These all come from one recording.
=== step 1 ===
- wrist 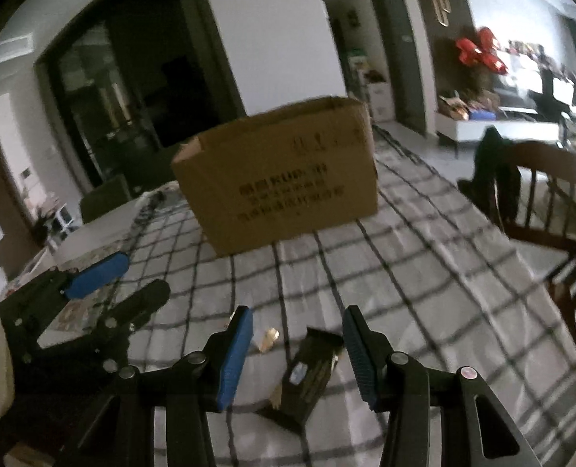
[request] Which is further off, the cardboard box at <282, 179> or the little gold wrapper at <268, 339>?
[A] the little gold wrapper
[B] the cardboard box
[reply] [B]
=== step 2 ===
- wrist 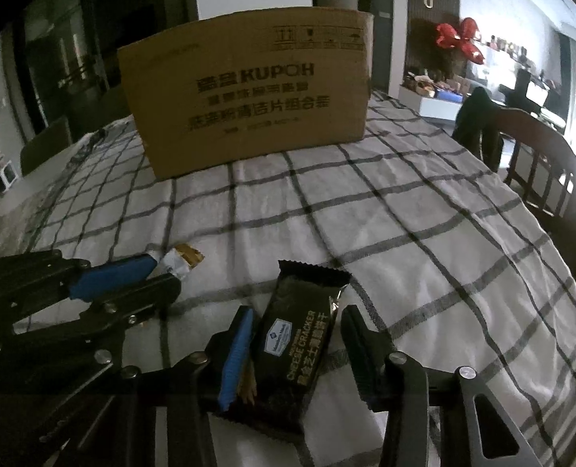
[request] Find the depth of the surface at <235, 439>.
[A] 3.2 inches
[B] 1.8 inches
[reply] [A]
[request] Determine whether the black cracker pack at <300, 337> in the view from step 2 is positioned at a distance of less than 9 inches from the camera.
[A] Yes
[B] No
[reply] [A]
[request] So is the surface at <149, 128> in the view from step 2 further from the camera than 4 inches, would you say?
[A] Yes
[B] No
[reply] [A]
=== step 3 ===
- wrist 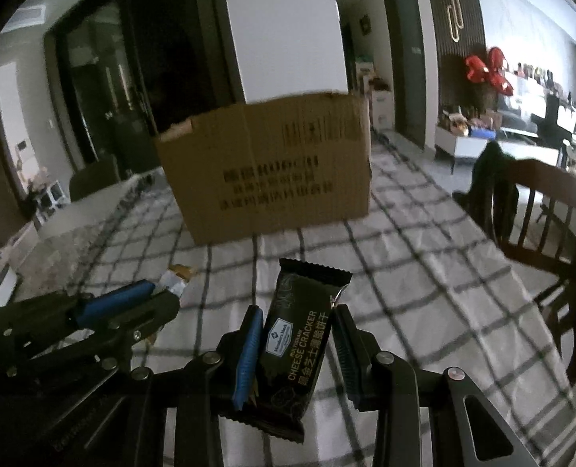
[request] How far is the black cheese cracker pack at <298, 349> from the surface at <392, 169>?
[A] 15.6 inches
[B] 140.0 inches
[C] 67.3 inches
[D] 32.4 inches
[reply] [A]
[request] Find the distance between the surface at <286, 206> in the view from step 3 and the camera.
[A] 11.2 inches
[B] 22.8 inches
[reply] [A]
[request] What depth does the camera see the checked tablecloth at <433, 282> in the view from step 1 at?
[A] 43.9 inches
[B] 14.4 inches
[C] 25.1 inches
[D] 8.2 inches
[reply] [D]
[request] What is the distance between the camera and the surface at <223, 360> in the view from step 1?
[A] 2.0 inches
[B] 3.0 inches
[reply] [B]
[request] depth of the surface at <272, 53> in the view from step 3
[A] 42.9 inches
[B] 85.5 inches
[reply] [A]
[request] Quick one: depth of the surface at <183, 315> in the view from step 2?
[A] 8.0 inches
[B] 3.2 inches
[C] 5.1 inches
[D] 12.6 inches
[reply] [C]
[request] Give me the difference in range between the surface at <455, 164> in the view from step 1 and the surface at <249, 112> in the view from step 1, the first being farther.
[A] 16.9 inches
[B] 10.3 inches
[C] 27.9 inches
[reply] [A]
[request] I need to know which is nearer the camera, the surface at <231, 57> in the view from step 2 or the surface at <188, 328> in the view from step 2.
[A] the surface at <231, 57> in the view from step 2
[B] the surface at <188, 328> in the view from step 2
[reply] [B]
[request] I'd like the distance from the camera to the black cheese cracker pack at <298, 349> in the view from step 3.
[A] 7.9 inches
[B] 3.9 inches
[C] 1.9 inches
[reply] [B]
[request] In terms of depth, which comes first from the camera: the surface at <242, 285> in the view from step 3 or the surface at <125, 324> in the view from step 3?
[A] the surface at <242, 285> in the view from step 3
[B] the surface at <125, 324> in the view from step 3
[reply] [B]
